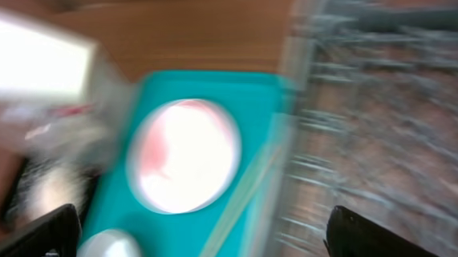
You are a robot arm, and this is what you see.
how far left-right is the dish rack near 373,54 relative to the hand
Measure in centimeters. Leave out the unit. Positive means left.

-22.2

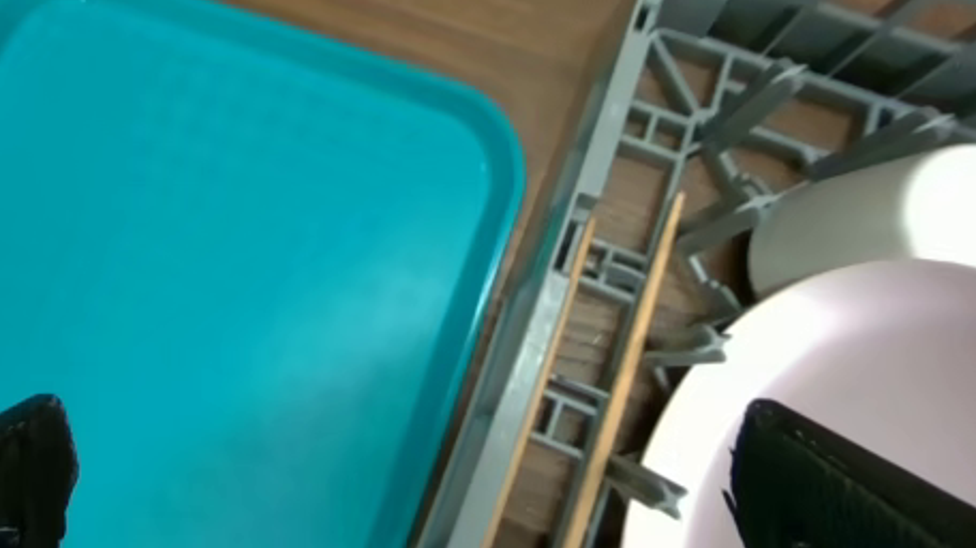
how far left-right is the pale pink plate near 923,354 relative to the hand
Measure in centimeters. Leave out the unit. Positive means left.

-17.3

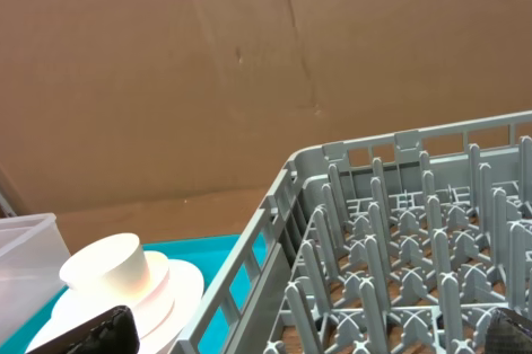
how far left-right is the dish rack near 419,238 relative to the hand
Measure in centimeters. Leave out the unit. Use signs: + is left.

-12.0

